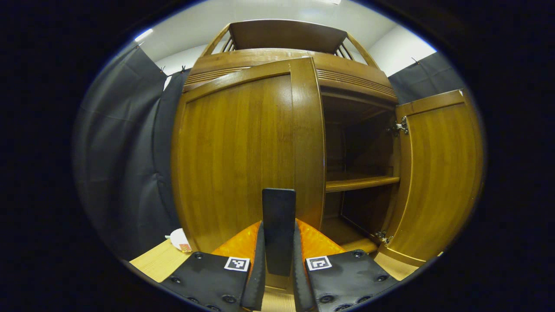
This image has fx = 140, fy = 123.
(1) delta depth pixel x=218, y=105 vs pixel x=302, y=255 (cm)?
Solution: The distance from the camera to pixel x=218, y=105 minus the distance to pixel x=302, y=255 comes out to 12.4 cm.
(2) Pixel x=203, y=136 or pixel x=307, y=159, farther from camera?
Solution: Comparing pixel x=203, y=136 with pixel x=307, y=159, the object at greater depth is pixel x=203, y=136.
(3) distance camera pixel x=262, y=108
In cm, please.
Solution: Pixel x=262, y=108 appears at a camera distance of 17.7 cm.
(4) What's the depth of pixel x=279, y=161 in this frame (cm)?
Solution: The distance between the lens and pixel x=279, y=161 is 17.0 cm.
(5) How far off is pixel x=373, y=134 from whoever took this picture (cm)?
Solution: The estimated depth of pixel x=373, y=134 from the camera is 38.6 cm.
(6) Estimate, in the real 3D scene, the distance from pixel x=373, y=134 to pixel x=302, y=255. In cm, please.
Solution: The straight-line distance between pixel x=373, y=134 and pixel x=302, y=255 is 47.2 cm.
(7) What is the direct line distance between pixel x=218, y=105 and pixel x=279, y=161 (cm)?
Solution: A string stretched from pixel x=218, y=105 to pixel x=279, y=161 would measure 14.3 cm.
